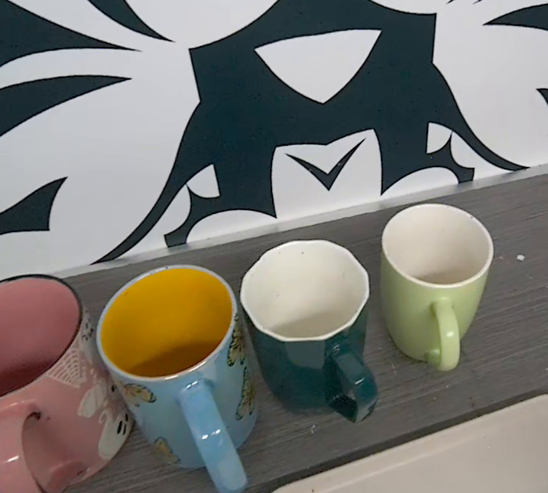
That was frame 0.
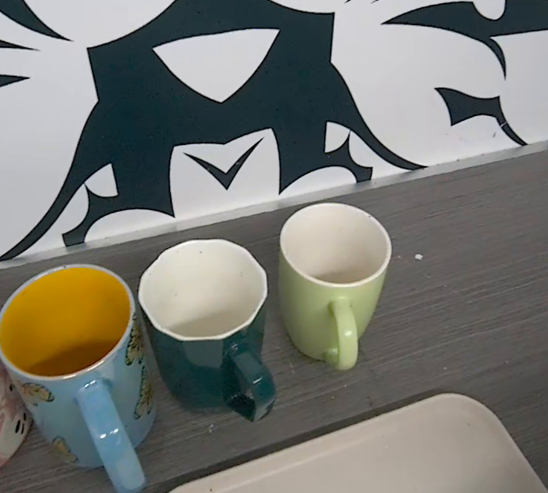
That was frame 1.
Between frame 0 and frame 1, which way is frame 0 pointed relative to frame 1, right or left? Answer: Left.
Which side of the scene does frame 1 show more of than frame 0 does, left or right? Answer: Right.
